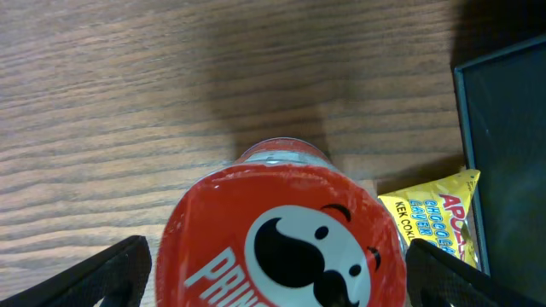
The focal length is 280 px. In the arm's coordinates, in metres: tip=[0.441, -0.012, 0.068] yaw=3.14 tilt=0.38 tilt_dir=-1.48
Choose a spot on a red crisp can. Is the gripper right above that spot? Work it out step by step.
Red crisp can: at (279, 239)
Spot straight below the gripper: (272, 251)
Error right in the picture ≈ 0.003 m
Error up in the picture ≈ 0.014 m
Picture right, in the arm's axes = (cos(yaw), sin(yaw)) = (cos(3.14), sin(3.14)) = (-1.000, 0.002)
Picture up, in the arm's axes = (-sin(yaw), cos(yaw)) = (-0.002, -1.000)
Move = error right × picture right + error up × picture up = 0.003 × (-1.000, 0.002) + 0.014 × (-0.002, -1.000) = (-0.003, -0.014) m
Goal = tip + move = (0.441, -0.012) + (-0.003, -0.014) = (0.438, -0.026) m
Distance to move = √((-0.003)² + (-0.014)²) = 0.014 m
Lined up (within 0.02 m)? 0.014 < 0.02, so yes
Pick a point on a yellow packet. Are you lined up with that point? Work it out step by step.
Yellow packet: at (427, 207)
Spot straight below the gripper: (272, 251)
Error right in the picture ≈ 0.081 m
Error up in the picture ≈ 0.002 m
Picture right, in the arm's axes = (cos(yaw), sin(yaw)) = (cos(3.14), sin(3.14)) = (-1.000, 0.002)
Picture up, in the arm's axes = (-sin(yaw), cos(yaw)) = (-0.002, -1.000)
Move = error right × picture right + error up × picture up = 0.081 × (-1.000, 0.002) + 0.002 × (-0.002, -1.000) = (-0.081, -0.002) m
Goal = tip + move = (0.441, -0.012) + (-0.081, -0.002) = (0.360, -0.014) m
Distance to move = √((-0.081)² + (-0.002)²) = 0.081 m
Lined up (within 0.02 m)? 0.081 ≥ 0.02, so no
